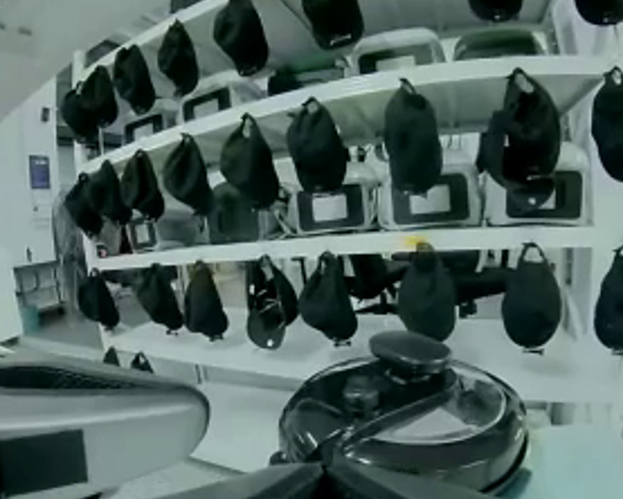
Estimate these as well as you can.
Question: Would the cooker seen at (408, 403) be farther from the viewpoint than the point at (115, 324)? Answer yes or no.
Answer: no

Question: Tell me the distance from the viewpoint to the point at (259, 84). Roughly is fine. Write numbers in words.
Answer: one hundred thirty centimetres

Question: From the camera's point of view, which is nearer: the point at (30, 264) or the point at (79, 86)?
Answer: the point at (79, 86)

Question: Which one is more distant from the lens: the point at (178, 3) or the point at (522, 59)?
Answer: the point at (178, 3)

